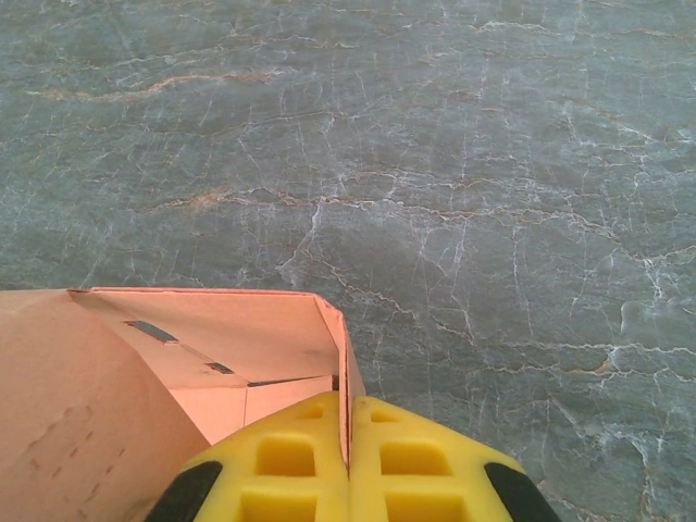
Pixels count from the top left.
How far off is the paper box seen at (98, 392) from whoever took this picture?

2.8 in

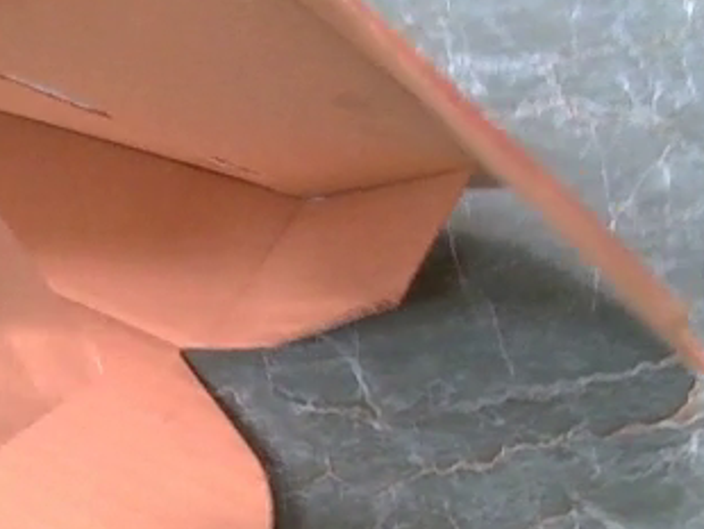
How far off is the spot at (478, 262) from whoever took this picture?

6.4 in

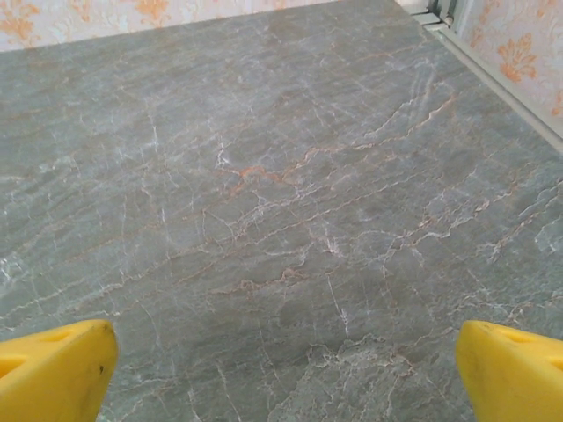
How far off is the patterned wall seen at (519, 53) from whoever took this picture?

13.4 in

